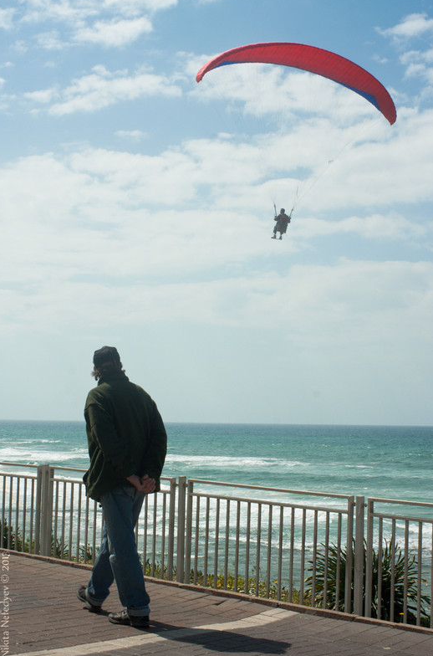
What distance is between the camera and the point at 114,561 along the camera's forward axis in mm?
4780

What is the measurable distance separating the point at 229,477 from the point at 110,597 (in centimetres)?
4223

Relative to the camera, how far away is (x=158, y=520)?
62.9 ft

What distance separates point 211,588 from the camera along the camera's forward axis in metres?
5.90

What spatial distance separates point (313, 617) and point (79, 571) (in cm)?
242

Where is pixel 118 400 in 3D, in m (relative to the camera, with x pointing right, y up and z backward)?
(-0.72, -0.53, -4.97)

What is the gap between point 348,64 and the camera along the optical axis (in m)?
10.6

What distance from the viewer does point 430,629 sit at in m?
4.82

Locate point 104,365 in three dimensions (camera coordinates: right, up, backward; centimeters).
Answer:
(-84, -28, -513)

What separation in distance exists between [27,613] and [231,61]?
8.42 m

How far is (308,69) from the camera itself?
10417 millimetres

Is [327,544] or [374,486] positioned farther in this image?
[374,486]

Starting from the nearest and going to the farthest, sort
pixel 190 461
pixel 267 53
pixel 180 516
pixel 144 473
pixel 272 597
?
pixel 144 473 → pixel 180 516 → pixel 272 597 → pixel 267 53 → pixel 190 461

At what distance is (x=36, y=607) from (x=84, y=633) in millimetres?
738

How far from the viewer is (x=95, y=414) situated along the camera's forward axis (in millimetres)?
4821

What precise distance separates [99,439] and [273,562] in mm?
13207

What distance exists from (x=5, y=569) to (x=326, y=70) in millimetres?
8404

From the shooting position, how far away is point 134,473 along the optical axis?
485 centimetres

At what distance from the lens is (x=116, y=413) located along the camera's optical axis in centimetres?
494

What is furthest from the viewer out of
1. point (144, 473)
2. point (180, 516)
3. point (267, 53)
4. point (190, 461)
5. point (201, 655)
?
point (190, 461)

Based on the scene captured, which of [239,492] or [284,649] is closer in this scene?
[284,649]

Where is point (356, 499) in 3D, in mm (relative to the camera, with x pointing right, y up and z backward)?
(1092, -1334, -5309)

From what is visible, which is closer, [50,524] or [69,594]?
[69,594]
